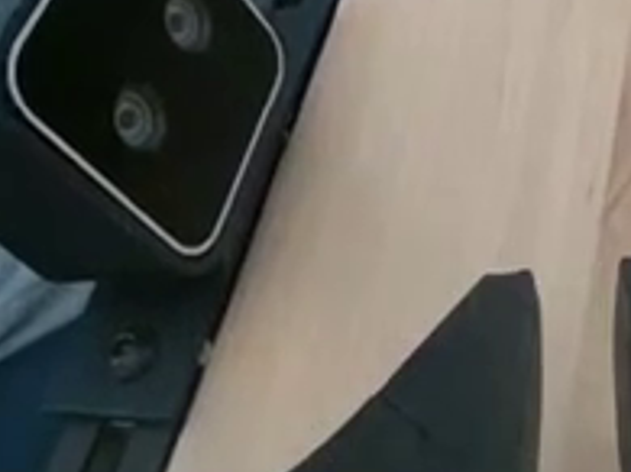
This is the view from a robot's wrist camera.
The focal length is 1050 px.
(1) How far is the surface at <156, 321> from me, looking through this camera? Answer in millimetres.
Solution: about 168 mm
(2) What's the camera's distance to the surface at <493, 305>? Answer in millimetres.
Solution: about 91 mm
(3) distance from camera to the surface at <412, 111>? Answer in millimetres.
Solution: about 173 mm
(4) Estimate, in the real 3D scene, the distance from the surface at <95, 95> to the surface at <105, 470>. Answer in millimetres.
Solution: about 56 mm
(5) Give me the direct distance from the surface at <169, 227> to the surface at <590, 72>. Answer in millimetres.
Solution: about 68 mm
(6) how far away is the surface at <169, 227> from the camera in this shot
Answer in millimetres.
Solution: about 152 mm
